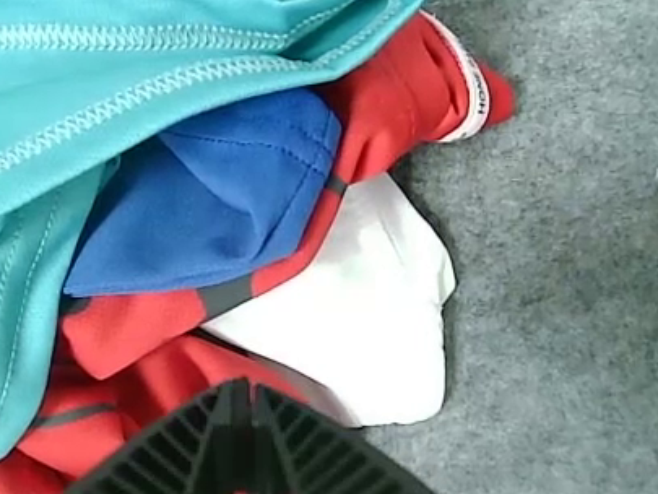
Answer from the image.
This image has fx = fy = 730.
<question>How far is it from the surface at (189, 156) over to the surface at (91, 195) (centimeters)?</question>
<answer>2.9 centimeters</answer>
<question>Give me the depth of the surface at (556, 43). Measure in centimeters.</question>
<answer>25.8 centimeters</answer>
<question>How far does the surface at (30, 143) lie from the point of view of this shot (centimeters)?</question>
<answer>16.9 centimeters</answer>
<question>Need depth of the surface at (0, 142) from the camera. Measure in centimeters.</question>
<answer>17.1 centimeters</answer>
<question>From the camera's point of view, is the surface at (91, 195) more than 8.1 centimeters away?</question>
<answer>Yep</answer>
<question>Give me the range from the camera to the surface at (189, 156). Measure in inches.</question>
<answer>8.0 inches</answer>
